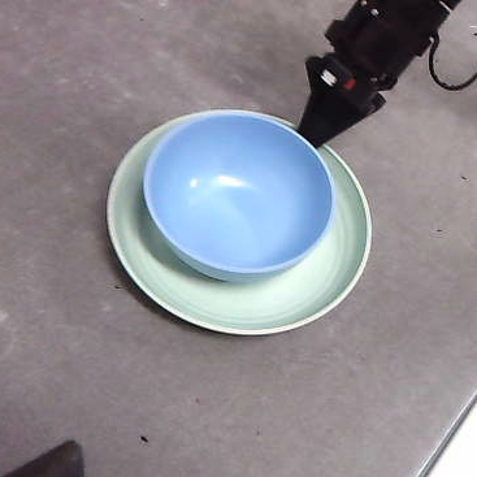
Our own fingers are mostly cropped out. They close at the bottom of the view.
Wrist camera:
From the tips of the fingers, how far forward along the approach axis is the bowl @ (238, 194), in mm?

405 millimeters.

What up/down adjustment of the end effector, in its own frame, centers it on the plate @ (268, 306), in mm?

For the arm to point straight at the plate @ (268, 306), its up/down shift in gripper coordinates is 82 millimeters down.

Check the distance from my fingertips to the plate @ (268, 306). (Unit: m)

The fingertips are 0.330 meters from the plate @ (268, 306).

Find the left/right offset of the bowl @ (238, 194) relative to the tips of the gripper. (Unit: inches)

2.2 inches to the left.

